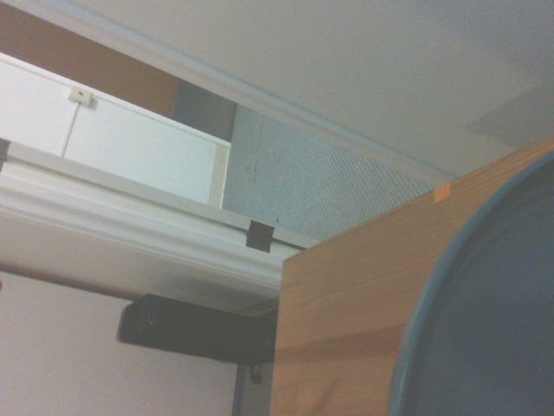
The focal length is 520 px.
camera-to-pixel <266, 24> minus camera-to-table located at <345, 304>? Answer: 0.12 m
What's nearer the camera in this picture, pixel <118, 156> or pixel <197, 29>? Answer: pixel <197, 29>
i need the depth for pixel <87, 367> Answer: 2.41 m
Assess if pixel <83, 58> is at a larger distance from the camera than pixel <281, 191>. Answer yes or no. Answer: yes
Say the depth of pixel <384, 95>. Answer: 0.88 m
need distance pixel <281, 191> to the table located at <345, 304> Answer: 2.12 m
